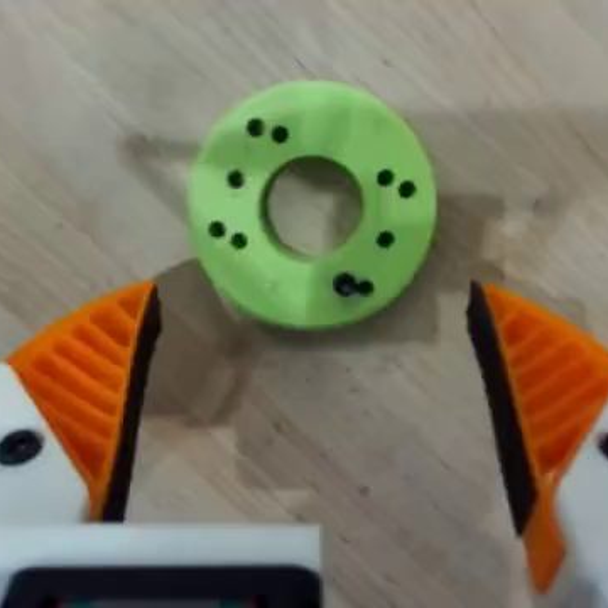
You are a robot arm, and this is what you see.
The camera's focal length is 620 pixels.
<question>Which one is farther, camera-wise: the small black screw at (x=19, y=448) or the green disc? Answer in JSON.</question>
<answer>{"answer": "green disc"}</answer>
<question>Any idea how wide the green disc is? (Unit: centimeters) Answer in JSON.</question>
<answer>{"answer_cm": 8.9}</answer>
